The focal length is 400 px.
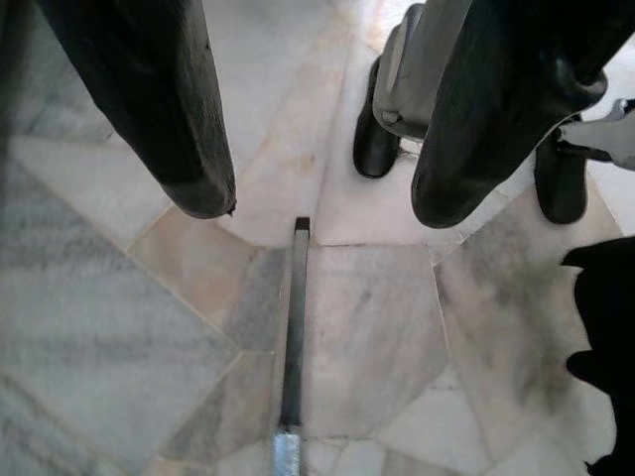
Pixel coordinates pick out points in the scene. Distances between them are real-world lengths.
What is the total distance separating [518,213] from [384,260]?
22.3 cm

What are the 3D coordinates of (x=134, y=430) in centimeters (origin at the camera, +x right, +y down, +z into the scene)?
(-29.3, 31.2, 64.0)

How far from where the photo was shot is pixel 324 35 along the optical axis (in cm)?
61.2

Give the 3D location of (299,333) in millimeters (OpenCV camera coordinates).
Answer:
(-29, 150, 611)

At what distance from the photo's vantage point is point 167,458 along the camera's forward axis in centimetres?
64.2

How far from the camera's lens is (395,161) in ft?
2.054

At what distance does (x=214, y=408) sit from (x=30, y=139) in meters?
0.508

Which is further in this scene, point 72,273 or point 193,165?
point 72,273

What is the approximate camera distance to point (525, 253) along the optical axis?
638 millimetres

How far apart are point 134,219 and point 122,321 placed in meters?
0.162

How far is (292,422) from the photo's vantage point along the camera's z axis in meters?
0.611

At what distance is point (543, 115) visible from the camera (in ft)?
0.214

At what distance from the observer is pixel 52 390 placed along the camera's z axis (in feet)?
2.085

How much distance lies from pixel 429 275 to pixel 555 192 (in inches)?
9.08

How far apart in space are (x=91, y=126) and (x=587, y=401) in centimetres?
90.2

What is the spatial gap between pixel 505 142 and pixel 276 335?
0.603 metres

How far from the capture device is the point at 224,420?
0.639 m

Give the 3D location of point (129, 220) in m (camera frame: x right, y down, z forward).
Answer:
(-0.294, -0.022, 0.627)

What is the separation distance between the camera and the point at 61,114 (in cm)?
62.2

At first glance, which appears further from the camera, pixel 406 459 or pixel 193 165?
pixel 406 459
